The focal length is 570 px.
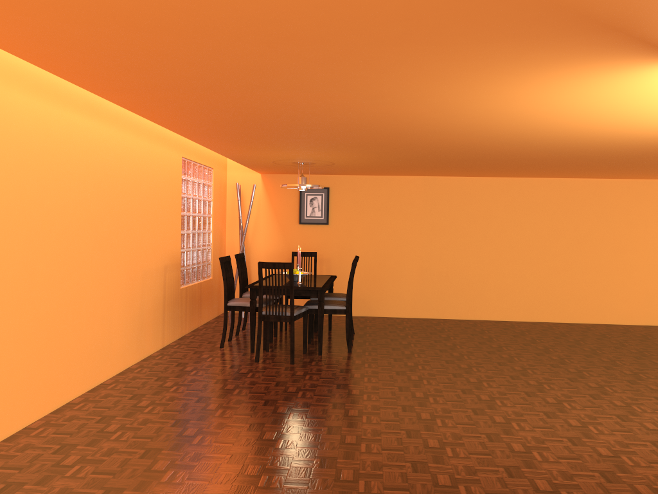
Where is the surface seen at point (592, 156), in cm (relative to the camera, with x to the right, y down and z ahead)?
(220, -75, 475)

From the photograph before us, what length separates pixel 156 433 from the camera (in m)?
2.95

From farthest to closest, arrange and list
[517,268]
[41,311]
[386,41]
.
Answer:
[517,268] → [41,311] → [386,41]

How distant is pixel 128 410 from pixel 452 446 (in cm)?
184

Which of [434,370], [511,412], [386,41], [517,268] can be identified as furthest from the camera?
[517,268]

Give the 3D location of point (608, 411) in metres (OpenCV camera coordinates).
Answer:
(1.69, 1.00, 3.45)

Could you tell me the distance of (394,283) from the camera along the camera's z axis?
6921 mm

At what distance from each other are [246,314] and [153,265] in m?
1.39

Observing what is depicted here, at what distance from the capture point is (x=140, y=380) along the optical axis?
394cm

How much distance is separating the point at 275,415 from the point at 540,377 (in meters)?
2.10

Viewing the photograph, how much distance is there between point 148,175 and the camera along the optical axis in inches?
180

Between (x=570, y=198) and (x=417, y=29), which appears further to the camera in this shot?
(x=570, y=198)

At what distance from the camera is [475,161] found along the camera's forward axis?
523cm

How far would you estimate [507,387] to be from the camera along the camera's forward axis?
3.94 metres

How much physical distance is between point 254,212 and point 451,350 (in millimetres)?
3078

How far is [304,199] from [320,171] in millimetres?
554

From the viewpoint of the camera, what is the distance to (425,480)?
2460 millimetres

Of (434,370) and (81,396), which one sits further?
(434,370)

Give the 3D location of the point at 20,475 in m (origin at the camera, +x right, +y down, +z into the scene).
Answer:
(-1.32, 0.97, 2.44)

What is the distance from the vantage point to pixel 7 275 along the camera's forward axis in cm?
282

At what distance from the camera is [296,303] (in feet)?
23.0

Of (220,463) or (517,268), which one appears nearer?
(220,463)

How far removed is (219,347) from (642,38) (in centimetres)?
407
